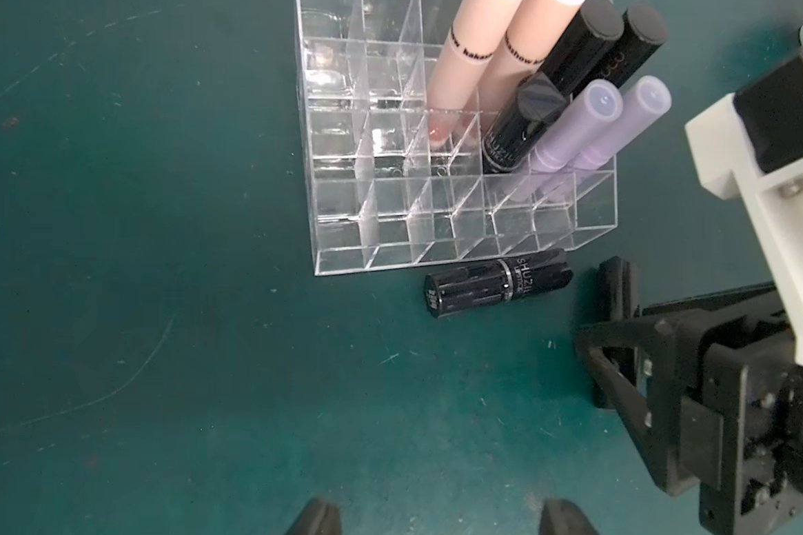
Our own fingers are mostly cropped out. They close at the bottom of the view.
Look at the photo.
<question>Lateral shift needed to align the end effector with the organizer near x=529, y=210? I need it in centimetres.</question>
<answer>right: 4.6 cm</answer>
<question>If the gripper moves 20 cm in the direction it points, is it still short of the organizer, or not? Answer yes or no.</question>
<answer>no</answer>
